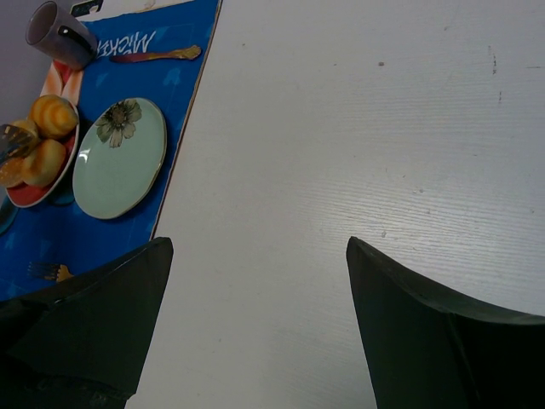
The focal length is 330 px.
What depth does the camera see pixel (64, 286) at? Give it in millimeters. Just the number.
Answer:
89
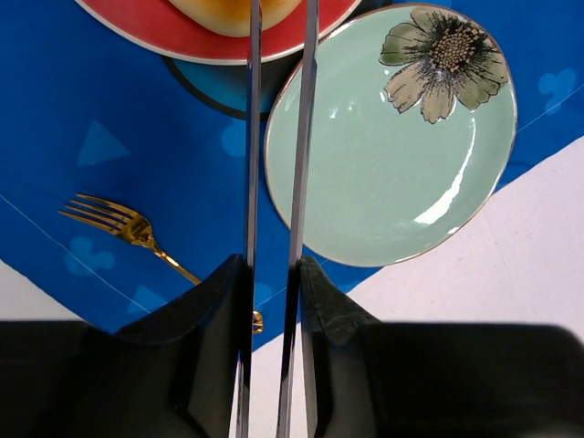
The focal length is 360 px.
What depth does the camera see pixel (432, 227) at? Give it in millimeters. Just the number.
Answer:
313
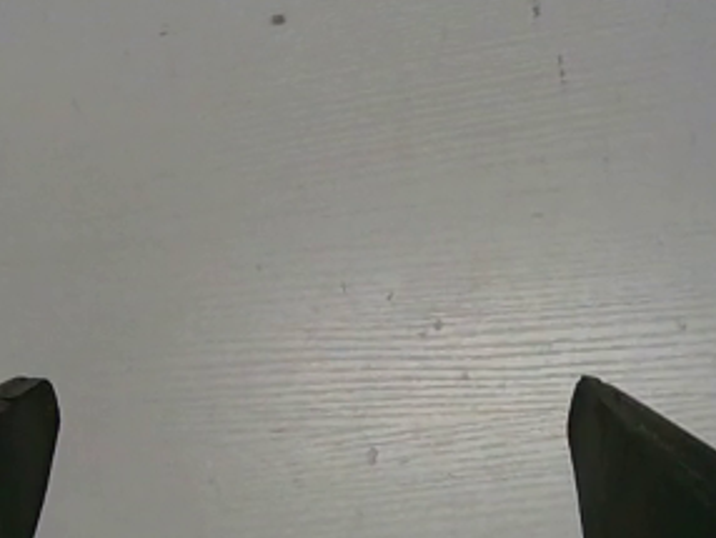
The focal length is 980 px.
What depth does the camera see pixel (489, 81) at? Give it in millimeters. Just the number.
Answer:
405
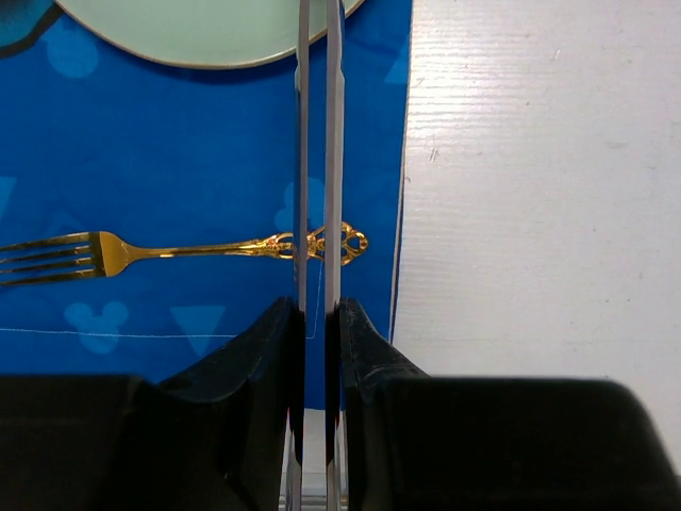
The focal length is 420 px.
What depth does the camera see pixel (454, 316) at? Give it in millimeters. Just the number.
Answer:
251
